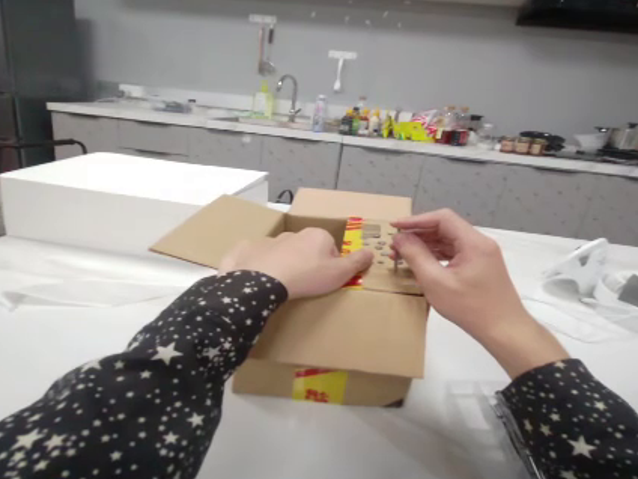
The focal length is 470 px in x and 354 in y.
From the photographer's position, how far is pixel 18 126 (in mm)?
2854

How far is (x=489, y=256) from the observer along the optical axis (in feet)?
1.092

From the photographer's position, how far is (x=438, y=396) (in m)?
0.452

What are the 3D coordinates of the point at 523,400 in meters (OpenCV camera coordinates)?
(0.133, 0.137, 0.311)

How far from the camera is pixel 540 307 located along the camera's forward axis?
68.8 centimetres

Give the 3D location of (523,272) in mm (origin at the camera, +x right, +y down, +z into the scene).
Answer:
(359, 75, 818)

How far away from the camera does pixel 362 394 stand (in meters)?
0.434

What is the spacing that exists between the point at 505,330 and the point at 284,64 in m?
2.873

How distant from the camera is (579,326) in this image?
2.076 ft

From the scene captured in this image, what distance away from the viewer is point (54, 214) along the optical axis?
0.759 meters

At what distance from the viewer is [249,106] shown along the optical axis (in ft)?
9.484

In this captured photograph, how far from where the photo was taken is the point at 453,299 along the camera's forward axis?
0.335 metres

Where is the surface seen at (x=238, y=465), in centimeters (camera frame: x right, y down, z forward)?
(-5.8, 21.9, 37.5)

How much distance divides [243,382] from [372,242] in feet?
0.679

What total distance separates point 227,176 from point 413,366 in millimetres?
576
